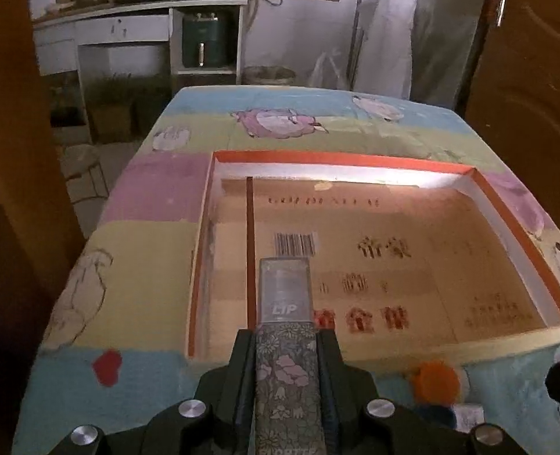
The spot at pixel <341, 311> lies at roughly 24.8 cm from the camera.
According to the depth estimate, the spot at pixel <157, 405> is 18.3 cm from the camera.
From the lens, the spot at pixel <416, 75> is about 157.5 cm away.
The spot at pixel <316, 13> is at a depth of 180.3 cm.
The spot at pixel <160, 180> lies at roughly 35.9 cm from the camera.
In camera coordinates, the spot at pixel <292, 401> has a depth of 9.6 cm.
